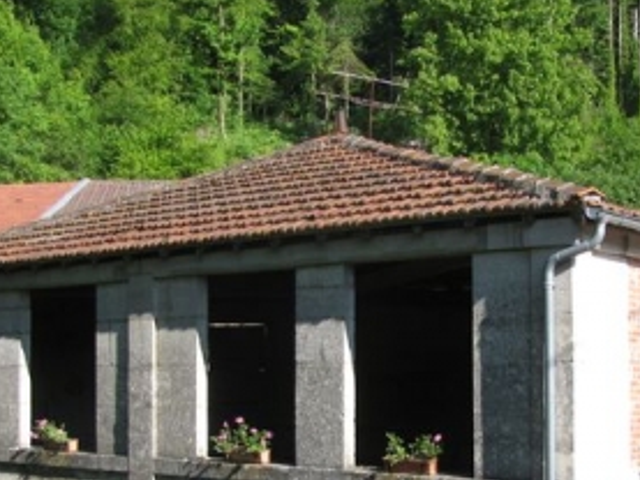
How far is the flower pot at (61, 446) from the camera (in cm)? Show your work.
Edges: (40, 445), (78, 442)
Physical size ≈ 39.6 cm
Apparent size = √((78 − 40)² + (445 − 442)²) = 38 px
Focal length ≈ 1120 px
Distance from the camera = focal length × physical size / apparent size = 1120 × 39.6 / 38 = 1167.2 cm
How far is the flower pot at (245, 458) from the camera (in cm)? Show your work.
Edges: (225, 458), (270, 457)
Physical size ≈ 39.9 cm
Apparent size = √((270 − 225)² + (458 − 457)²) = 45 px
Distance from the camera = focal length × physical size / apparent size = 1120 × 39.9 / 45 = 993.1 cm
